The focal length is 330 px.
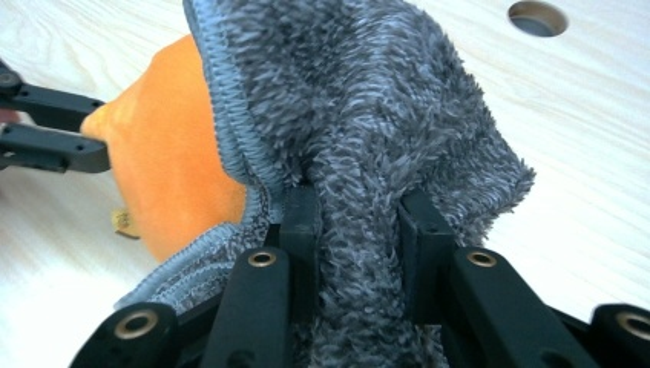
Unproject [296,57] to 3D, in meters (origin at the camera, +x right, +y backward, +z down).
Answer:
(-0.008, -0.090, -0.034)

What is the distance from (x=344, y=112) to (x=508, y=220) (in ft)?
0.532

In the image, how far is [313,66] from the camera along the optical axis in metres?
0.093

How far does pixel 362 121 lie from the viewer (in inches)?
3.45

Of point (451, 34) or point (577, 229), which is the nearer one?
point (577, 229)

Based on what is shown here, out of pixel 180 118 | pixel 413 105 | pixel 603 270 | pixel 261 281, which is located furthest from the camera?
pixel 603 270

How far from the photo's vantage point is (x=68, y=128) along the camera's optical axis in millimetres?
167

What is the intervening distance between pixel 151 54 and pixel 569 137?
32.8 centimetres

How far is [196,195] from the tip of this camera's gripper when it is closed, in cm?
5.6

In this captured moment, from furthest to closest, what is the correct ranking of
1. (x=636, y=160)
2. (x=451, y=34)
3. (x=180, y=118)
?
(x=451, y=34) → (x=636, y=160) → (x=180, y=118)

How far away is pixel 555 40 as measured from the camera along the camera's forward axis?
0.279 m

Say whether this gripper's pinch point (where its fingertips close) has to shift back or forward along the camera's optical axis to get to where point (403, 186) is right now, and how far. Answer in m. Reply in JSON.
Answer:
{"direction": "back", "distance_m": 0.021}

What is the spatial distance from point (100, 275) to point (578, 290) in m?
0.271

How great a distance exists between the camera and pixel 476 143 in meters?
0.115

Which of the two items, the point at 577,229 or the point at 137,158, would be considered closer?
the point at 137,158

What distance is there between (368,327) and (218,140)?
0.199ft

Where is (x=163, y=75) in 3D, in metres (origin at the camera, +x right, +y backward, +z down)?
(-0.067, -0.139, -0.045)

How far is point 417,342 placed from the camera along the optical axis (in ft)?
0.263

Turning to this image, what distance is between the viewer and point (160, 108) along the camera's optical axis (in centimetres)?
13.7

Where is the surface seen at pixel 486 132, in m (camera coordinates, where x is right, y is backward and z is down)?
(0.057, -0.116, -0.018)

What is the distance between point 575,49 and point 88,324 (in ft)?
1.298

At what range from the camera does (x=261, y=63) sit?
0.084 m

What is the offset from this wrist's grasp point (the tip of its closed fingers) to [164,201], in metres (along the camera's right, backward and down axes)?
(-0.071, -0.018, 0.000)

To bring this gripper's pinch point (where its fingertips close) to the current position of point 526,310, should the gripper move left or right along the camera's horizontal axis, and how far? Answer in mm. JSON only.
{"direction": "right", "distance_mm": 24}

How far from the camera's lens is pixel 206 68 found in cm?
8.4

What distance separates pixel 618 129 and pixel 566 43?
9.0cm

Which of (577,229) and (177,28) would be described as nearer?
(577,229)
